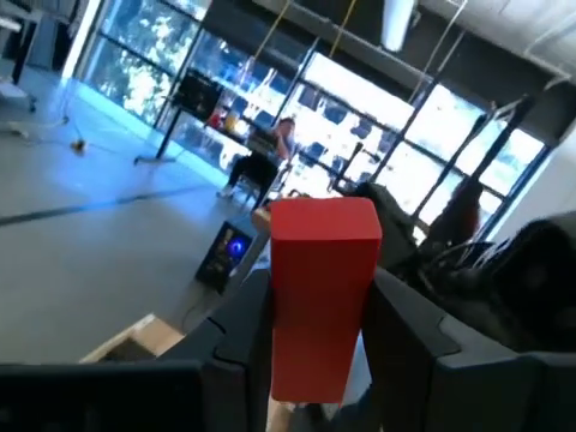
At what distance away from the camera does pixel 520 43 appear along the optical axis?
3793 millimetres

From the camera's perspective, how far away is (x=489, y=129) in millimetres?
4059

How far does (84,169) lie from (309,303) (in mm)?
3837

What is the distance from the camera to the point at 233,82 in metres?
4.435

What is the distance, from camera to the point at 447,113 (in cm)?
412.5

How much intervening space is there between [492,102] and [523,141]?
1.722 ft

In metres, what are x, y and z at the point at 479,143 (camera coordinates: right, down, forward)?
(1.981, -0.753, 4.090)

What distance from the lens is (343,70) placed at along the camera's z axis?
13.865ft

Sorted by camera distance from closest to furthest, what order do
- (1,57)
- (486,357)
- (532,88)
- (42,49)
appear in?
(486,357), (1,57), (532,88), (42,49)

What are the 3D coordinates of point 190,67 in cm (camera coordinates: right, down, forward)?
(-115.2, -173.9, 452.9)

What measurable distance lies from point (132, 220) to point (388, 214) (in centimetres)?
312.8

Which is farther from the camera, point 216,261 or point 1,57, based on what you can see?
point 1,57

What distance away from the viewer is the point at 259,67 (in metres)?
4.369

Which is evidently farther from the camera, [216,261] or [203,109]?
[203,109]

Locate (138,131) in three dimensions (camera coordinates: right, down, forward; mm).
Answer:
(-1865, -1053, 4779)

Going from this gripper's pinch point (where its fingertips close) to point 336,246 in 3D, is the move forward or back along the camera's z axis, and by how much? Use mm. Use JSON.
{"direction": "back", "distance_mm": 25}

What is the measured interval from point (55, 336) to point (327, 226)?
1953mm

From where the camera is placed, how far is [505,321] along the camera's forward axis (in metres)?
0.170

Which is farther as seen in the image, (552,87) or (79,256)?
(552,87)

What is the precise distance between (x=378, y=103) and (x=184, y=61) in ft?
7.624

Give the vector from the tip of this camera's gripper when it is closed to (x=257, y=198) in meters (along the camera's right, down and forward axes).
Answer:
(-0.350, -0.212, 4.199)

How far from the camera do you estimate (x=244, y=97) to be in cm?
440.1

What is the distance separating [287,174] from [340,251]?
4.323m

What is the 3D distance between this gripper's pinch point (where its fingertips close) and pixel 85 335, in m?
1.969

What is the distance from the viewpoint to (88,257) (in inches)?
91.01

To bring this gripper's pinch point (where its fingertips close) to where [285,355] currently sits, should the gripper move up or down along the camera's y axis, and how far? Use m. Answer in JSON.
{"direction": "down", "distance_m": 0.018}

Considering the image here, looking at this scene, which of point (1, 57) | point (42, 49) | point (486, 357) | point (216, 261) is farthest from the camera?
point (42, 49)
